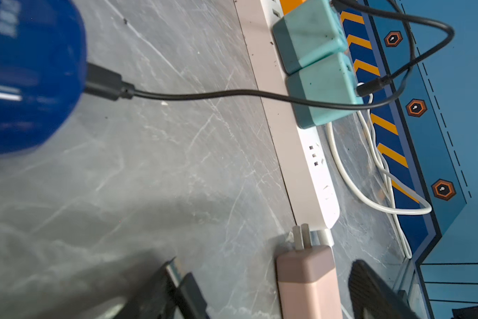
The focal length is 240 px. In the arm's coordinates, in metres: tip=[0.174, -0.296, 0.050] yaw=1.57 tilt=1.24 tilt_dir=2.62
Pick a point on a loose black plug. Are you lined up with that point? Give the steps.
Loose black plug: at (192, 297)
Where the gripper would land, going straight down: (204, 274)
Gap right in the picture ~ -0.017 m
Gap up in the picture ~ -0.007 m
Picture right, in the arm's axes = (cos(yaw), sin(yaw)) = (cos(1.57), sin(1.57)) = (0.001, 1.000)
Picture up, in the arm's axes = (-sin(yaw), cos(yaw)) = (-1.000, 0.001)
Move = gap right * picture right + gap up * picture up = -0.017 * (0.001, 1.000) + (-0.007) * (-1.000, 0.001) = (0.007, -0.017) m
Goal = tip + move = (0.174, -0.296) + (0.007, -0.017) = (0.181, -0.313) m
Length of the move = sqrt(0.007**2 + (-0.017)**2) = 0.018 m
Lined up (within 0.02 m)? 0.018 < 0.02, so yes
